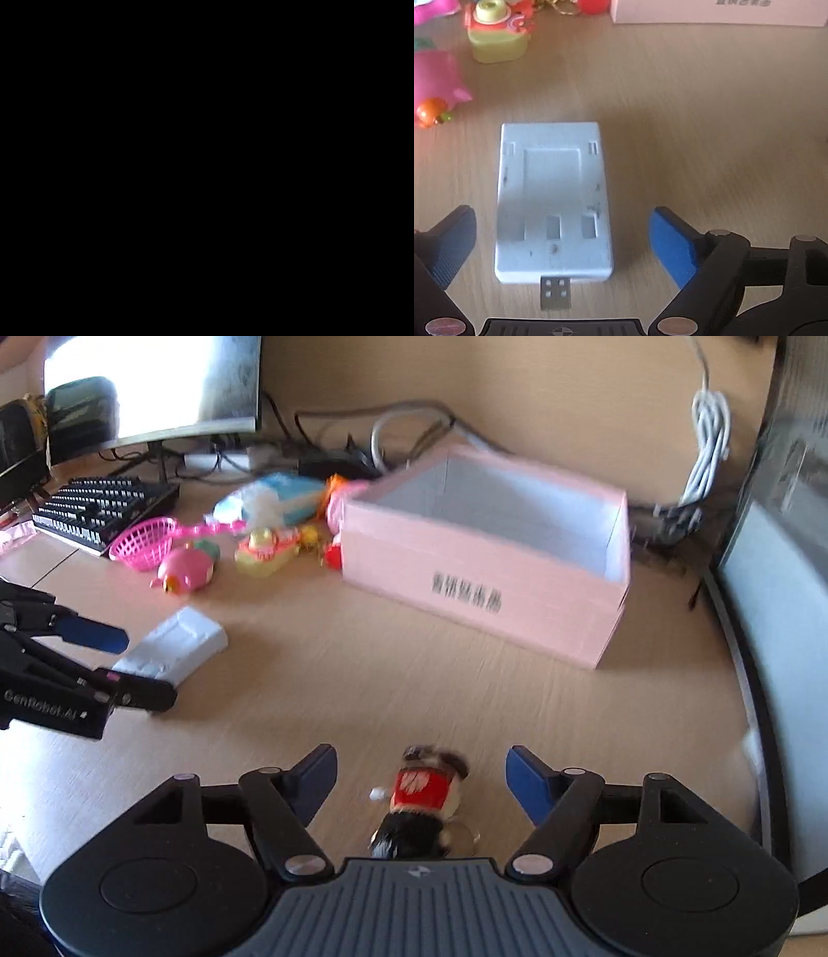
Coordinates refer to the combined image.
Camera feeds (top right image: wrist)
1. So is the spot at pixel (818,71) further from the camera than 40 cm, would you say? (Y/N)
N
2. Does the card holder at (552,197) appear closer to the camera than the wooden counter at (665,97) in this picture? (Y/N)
Y
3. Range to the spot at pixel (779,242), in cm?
19.1 cm
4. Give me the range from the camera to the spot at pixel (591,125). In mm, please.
189 mm
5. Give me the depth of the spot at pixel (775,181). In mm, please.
211 mm
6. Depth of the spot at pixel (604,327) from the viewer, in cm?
6.6 cm
